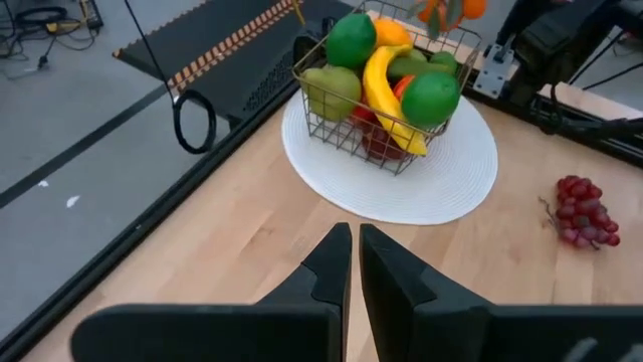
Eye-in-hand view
gripper opening for the pear at (334, 78): 3 inches
